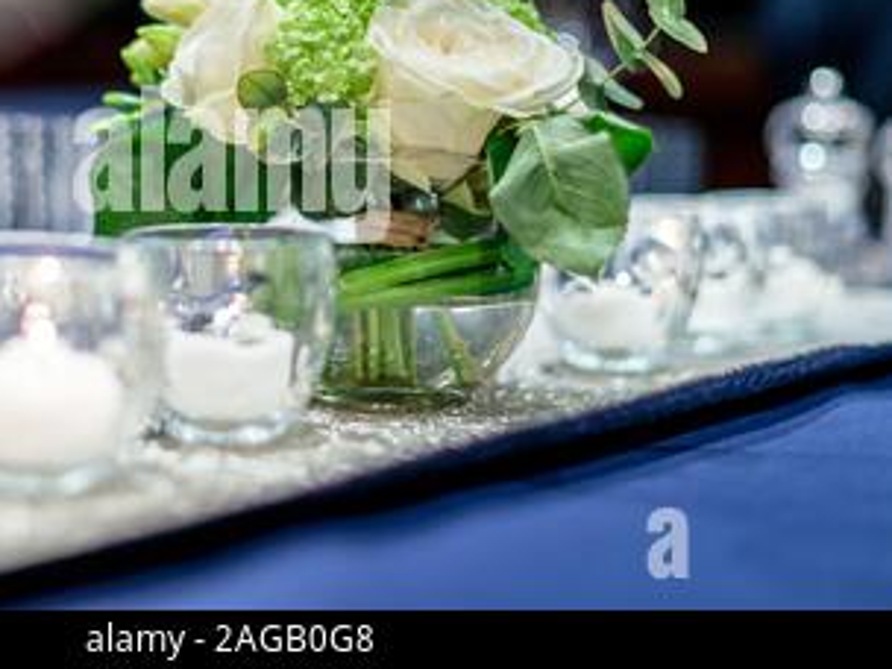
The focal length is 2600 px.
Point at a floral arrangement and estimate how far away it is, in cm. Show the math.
Position in the image: (400, 104)
Edge pixels: (112, 98), (652, 145)
Size in pixels = sqrt((652 - 112)^2 + (145 - 98)^2) = 542 px
Actual size ≈ 18.7 cm
Distance = focal length * actual size / size in pixels = 2600 * 18.7 / 542 = 89.7 cm
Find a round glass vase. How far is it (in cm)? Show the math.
Position in the image: (423, 350)
Edge pixels: (321, 385), (532, 315)
Size in pixels = sqrt((532 - 321)^2 + (385 - 315)^2) = 222 px
Actual size ≈ 7.9 cm
Distance = focal length * actual size / size in pixels = 2600 * 7.9 / 222 = 92.5 cm
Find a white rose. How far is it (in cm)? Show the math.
Position in the image: (459, 77)
Edge pixels: (377, 133), (532, 30)
Size in pixels = sqrt((532 - 377)^2 + (133 - 30)^2) = 186 px
Actual size ≈ 6.4 cm
Distance = focal length * actual size / size in pixels = 2600 * 6.4 / 186 = 89.5 cm
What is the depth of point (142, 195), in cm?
93.2
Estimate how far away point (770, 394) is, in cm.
94.7
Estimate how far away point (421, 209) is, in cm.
91.7
